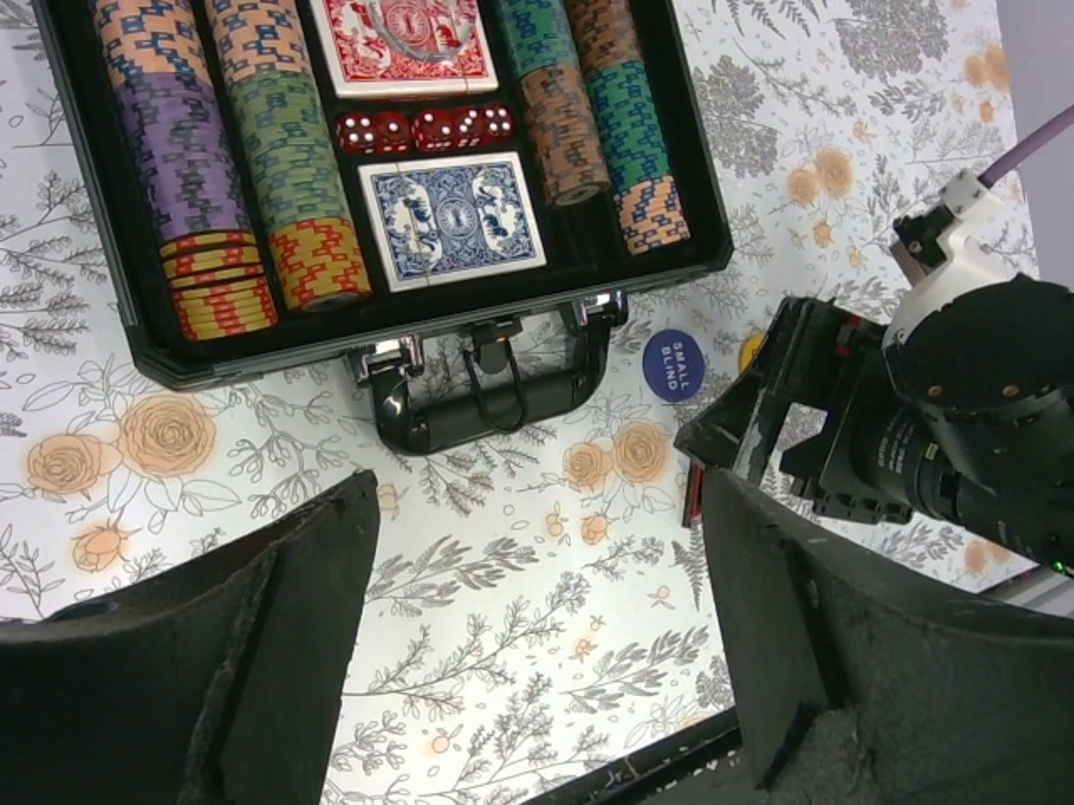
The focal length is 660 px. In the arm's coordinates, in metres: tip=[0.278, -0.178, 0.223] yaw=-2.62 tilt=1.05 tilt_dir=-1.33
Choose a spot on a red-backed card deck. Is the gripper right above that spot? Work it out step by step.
Red-backed card deck: at (390, 49)
Going straight down, the gripper lands at: (362, 488)
Gap right in the picture ≈ 0.001 m
Gap up in the picture ≈ 0.224 m
Picture right, in the arm's axes = (cos(yaw), sin(yaw)) = (cos(-2.62), sin(-2.62)) = (-0.867, -0.498)
Picture up, in the arm's axes = (-sin(yaw), cos(yaw)) = (0.498, -0.867)
Move = gap right × picture right + gap up × picture up = 0.001 × (-0.867, -0.498) + 0.224 × (0.498, -0.867) = (0.111, -0.195) m
New position = tip + move = (0.278, -0.178) + (0.111, -0.195) = (0.389, -0.373) m
Length of the move = √(0.111² + (-0.195)²) = 0.224 m
Lined up (within 0.02 m)? 0.224 ≥ 0.02, so no
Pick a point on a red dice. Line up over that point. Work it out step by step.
Red dice: at (381, 133)
Going straight down, the gripper lands at: (362, 488)
Gap right in the picture ≈ -0.001 m
Gap up in the picture ≈ 0.179 m
Picture right, in the arm's axes = (cos(yaw), sin(yaw)) = (cos(-2.62), sin(-2.62)) = (-0.867, -0.498)
Picture up, in the arm's axes = (-sin(yaw), cos(yaw)) = (0.498, -0.867)
Move = gap right × picture right + gap up × picture up = -0.001 × (-0.867, -0.498) + 0.179 × (0.498, -0.867) = (0.090, -0.155) m
New position = tip + move = (0.278, -0.178) + (0.090, -0.155) = (0.368, -0.333) m
Length of the move = √(0.090² + (-0.155)²) = 0.179 m
Lined up before the move (within 0.02 m)? 0.179 ≥ 0.02, so no
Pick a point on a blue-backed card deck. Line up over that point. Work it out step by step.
Blue-backed card deck: at (453, 218)
Going straight down, the gripper lands at: (362, 488)
Gap right in the picture ≈ 0.038 m
Gap up in the picture ≈ 0.140 m
Picture right, in the arm's axes = (cos(yaw), sin(yaw)) = (cos(-2.62), sin(-2.62)) = (-0.867, -0.498)
Picture up, in the arm's axes = (-sin(yaw), cos(yaw)) = (0.498, -0.867)
Move = gap right × picture right + gap up × picture up = 0.038 × (-0.867, -0.498) + 0.140 × (0.498, -0.867) = (0.037, -0.140) m
New position = tip + move = (0.278, -0.178) + (0.037, -0.140) = (0.315, -0.318) m
Length of the move = √(0.037² + (-0.140)²) = 0.145 m
Lined up before the move (within 0.02 m)? 0.145 ≥ 0.02, so no
